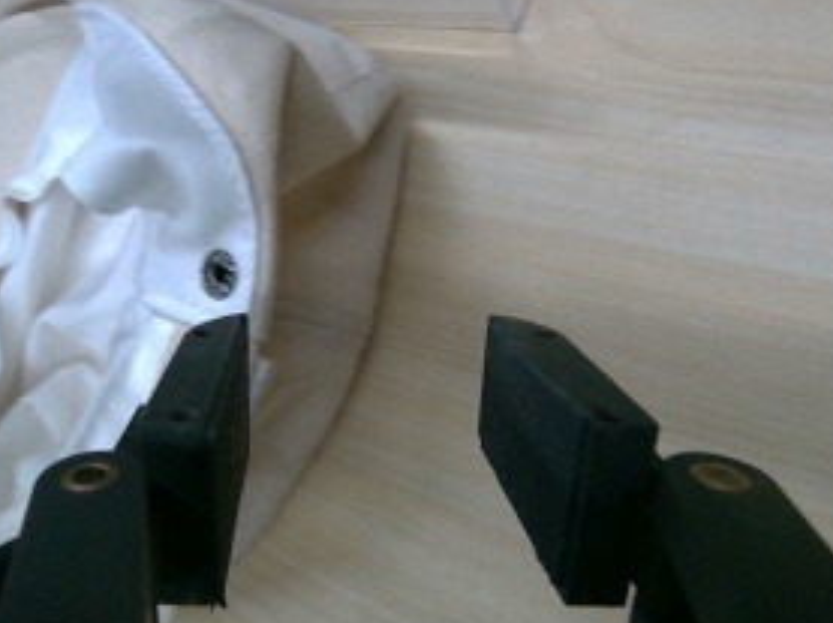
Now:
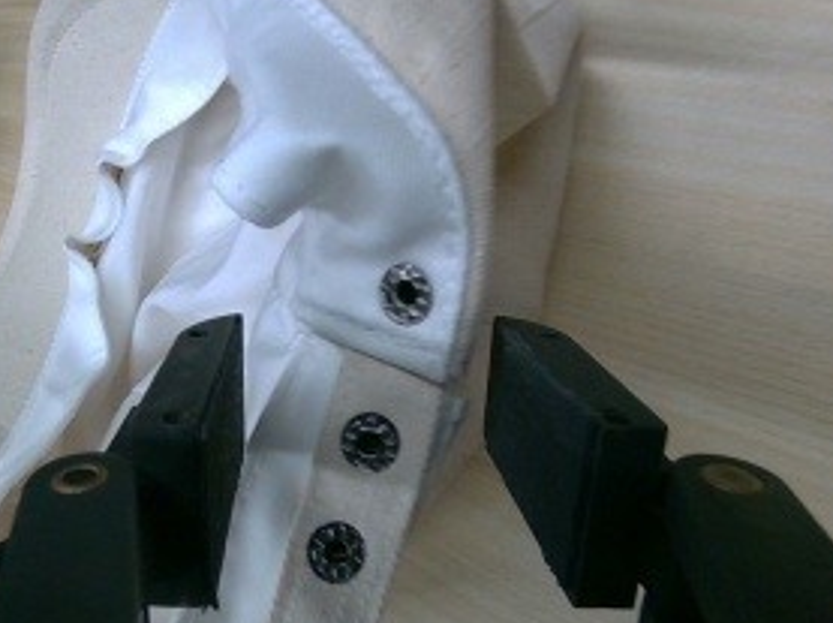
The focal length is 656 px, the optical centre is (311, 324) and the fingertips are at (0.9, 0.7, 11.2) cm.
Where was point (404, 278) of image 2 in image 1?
[219, 262]
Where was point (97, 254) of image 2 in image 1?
out of view
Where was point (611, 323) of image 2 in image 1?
[433, 333]
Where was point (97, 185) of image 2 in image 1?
[1, 218]
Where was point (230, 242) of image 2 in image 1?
[113, 265]
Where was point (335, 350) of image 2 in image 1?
[167, 325]
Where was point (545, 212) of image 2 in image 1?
[374, 237]
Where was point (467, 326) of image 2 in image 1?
[261, 296]
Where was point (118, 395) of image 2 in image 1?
[6, 402]
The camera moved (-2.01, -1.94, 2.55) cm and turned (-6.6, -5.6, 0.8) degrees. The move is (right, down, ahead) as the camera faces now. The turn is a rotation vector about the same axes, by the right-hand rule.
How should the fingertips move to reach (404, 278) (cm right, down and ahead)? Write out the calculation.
In image 1: (219, 262)
Lens distortion: small
With the camera's turn undone = (219, 262) rotated by (6.6, 5.6, -0.8) degrees = (281, 186)
Parallax in x = 281 - 404 = -123 px
Pixels from centre = 281 - 311 = -30 px
Depth = (focal length * move right - pixels from centre * move ahead) / parallax = (656 * (-2.01) - (-30) * 2.55) / (-123) = (-1318.56 - (-76.5)) / (-123) = -1242.06 / (-123) = 10.1 cm
Right of the camera = (x - centre x) * depth / focal length = (404 - 311) * 10.1 / 656 = 1.4 cm
Down from the camera = (y - centre y) * depth / focal length = (278 - 324) * 10.1 / 656 = -0.7 cm
Offset = (right, down, depth) - fingertips = (1.4, -0.7, 10.1) - (0.9, 0.7, 11.2) = (0.5, -1.4, -1.1) cm
Between the fingers? maybe
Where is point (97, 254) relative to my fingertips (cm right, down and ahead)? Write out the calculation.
In image 1: out of view, so can't triangulate
Depth ≈ 22.6 cm
Right of the camera = (x - centre x) * depth / focal length = (97 - 311) * 22.6 / 656 = -7.4 cm
Down from the camera = (y - centre y) * depth / focal length = (254 - 324) * 22.6 / 656 = -2.4 cm
Offset = (right, down, depth) - fingertips = (-7.4, -2.4, 22.6) - (0.9, 0.7, 11.2) = (-8.3, -3.1, 11.4) cm
Between the fingers? no
